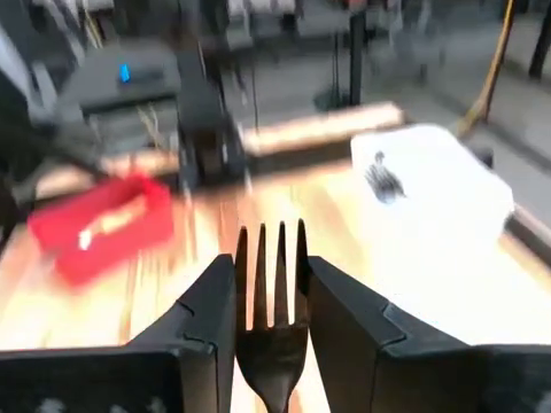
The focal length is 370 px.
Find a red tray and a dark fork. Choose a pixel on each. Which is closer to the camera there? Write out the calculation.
Red tray: pixel (56, 224), depth ~ 55.3 cm
Dark fork: pixel (271, 345), depth ~ 9.8 cm
Depths: 9.8 < 55.3
Closer to the camera: dark fork
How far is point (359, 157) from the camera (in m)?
0.553
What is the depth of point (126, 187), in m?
0.604
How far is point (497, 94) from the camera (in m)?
2.703
